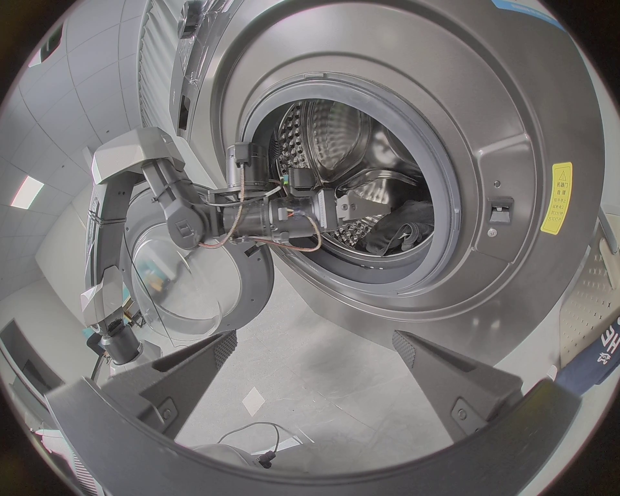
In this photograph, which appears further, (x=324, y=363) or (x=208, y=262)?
(x=324, y=363)

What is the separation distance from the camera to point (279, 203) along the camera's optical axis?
0.200 m

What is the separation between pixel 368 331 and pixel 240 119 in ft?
1.786

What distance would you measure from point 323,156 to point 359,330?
0.554m

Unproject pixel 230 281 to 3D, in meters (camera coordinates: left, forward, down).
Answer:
(0.199, 0.389, 0.082)

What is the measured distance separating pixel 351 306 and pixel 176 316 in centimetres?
49.2

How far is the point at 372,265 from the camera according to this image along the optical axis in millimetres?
321

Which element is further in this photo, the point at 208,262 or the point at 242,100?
the point at 208,262

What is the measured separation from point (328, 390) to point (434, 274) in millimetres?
479

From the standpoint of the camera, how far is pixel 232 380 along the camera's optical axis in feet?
1.833

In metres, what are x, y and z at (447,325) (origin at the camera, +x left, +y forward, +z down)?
(-0.212, 0.201, 0.121)

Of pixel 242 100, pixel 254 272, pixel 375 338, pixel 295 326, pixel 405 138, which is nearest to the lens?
pixel 405 138

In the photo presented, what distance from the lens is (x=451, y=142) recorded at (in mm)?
81

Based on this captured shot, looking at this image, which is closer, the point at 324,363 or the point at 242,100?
the point at 242,100

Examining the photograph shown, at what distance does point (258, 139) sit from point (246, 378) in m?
0.786

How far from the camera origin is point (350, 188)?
51.6 centimetres

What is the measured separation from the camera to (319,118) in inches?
15.87

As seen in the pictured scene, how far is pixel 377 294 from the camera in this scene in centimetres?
26.7

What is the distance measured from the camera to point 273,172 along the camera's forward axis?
0.307 meters

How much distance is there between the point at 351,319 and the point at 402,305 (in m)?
0.219

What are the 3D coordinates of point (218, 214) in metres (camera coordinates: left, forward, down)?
(0.116, 0.194, -0.043)

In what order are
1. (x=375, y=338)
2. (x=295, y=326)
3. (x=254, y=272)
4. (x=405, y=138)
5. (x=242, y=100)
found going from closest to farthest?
(x=405, y=138), (x=242, y=100), (x=254, y=272), (x=375, y=338), (x=295, y=326)

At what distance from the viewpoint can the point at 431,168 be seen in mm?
98
